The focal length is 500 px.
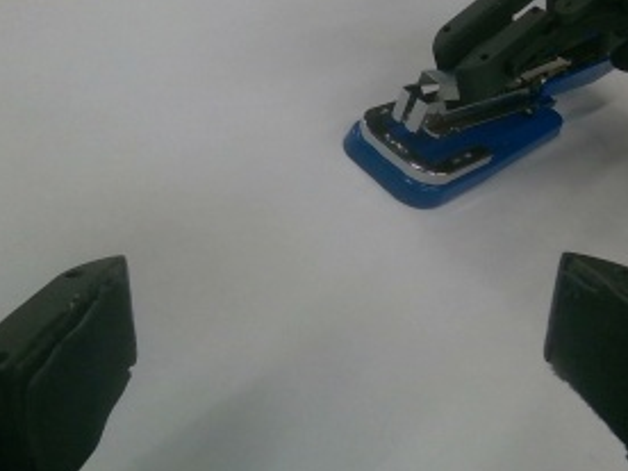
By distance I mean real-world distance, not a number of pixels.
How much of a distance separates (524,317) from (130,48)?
233 mm

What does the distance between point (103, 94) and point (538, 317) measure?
0.705ft

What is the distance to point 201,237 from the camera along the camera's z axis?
0.185 meters

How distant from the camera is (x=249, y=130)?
9.27 inches

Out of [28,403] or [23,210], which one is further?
[23,210]

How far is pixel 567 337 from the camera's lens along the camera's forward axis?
0.287ft

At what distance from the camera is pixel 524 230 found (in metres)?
0.229

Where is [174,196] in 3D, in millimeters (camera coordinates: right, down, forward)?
(-56, -15, 196)

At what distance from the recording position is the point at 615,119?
1.072 ft

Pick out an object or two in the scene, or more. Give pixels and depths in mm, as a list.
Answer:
- stapler (444,146): 226 mm

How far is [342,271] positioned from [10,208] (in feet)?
0.408

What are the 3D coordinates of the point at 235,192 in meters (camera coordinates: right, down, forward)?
(-0.033, -0.018, 0.205)

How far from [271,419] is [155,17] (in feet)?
0.824

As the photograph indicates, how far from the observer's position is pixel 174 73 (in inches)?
10.07

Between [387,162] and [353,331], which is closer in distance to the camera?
[353,331]

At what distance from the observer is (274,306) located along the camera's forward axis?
0.561 ft

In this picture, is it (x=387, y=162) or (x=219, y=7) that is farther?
(x=219, y=7)

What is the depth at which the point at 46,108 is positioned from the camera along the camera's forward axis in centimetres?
21.6
